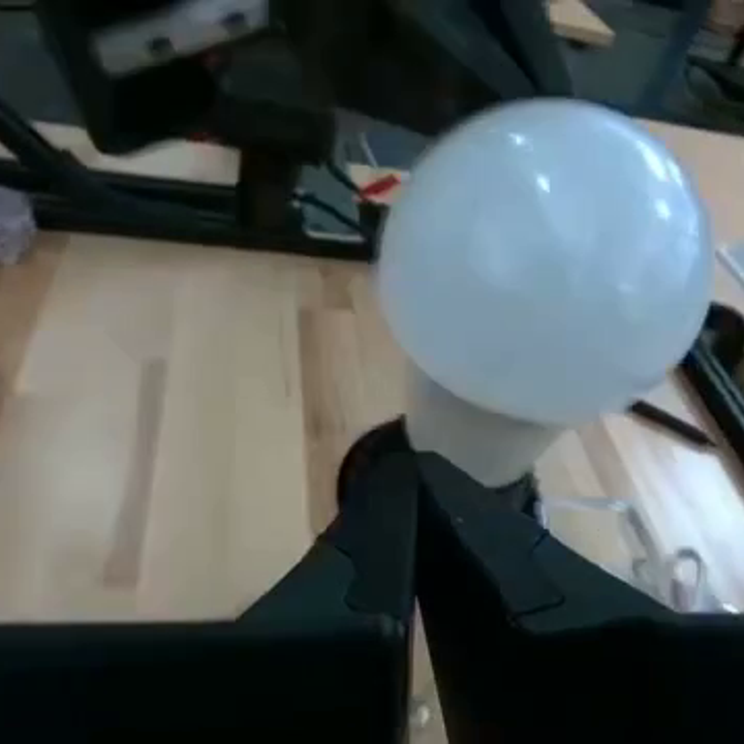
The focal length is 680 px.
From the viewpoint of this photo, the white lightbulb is 101 millimeters away.
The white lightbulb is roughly 53 millimeters across.
